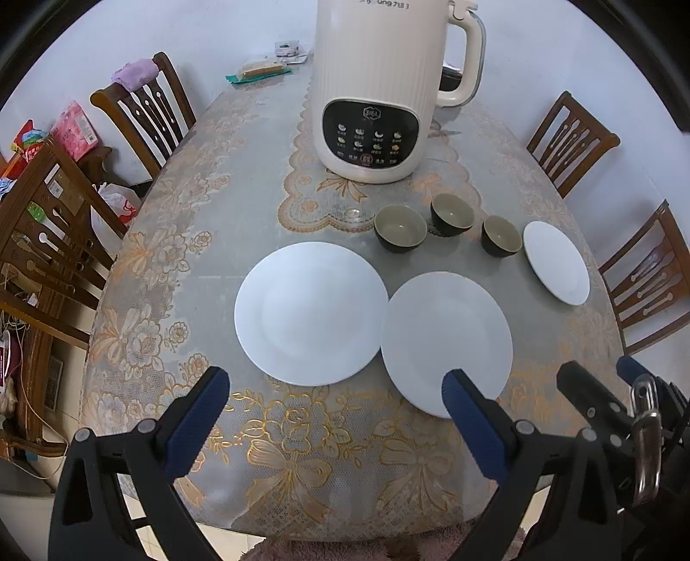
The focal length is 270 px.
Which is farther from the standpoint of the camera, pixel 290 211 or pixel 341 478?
pixel 290 211

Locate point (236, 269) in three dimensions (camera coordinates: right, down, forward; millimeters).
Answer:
(-109, -27, 282)

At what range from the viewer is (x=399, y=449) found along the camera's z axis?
0.664 ft

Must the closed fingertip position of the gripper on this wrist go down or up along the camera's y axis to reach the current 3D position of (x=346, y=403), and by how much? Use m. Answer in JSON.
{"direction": "down", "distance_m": 0.063}

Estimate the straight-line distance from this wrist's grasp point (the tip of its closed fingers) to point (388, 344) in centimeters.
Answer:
11.3

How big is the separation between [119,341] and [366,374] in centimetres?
28.9

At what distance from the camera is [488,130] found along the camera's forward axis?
479 mm

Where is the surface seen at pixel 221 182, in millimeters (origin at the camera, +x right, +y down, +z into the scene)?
(-171, -170, 352)

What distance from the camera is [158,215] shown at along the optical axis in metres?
0.326

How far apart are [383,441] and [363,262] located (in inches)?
6.93

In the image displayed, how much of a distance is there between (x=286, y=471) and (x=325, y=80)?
15.69 inches

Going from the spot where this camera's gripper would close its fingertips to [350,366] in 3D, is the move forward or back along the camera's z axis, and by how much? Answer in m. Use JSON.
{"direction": "forward", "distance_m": 0.096}

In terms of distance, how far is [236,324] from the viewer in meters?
0.239

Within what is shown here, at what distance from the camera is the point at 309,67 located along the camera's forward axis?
2.159 feet

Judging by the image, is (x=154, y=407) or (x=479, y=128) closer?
(x=154, y=407)

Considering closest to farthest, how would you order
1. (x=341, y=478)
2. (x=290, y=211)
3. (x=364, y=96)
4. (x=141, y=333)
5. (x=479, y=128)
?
(x=341, y=478) → (x=364, y=96) → (x=141, y=333) → (x=290, y=211) → (x=479, y=128)

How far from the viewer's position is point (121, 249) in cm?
29.8

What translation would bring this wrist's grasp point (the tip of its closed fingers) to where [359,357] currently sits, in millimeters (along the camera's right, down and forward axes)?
(24, 22, 100)

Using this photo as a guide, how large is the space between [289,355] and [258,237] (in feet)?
0.496

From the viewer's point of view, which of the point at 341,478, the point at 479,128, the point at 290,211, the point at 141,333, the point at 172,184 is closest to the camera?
the point at 341,478

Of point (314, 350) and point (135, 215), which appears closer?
point (314, 350)

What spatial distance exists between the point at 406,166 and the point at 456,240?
11.7cm

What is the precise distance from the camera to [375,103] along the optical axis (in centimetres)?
22.5

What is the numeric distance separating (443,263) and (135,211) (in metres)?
1.619

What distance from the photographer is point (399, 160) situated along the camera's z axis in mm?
296

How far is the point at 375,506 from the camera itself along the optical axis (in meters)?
0.178

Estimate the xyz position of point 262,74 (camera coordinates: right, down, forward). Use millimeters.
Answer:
(-226, -698, 597)
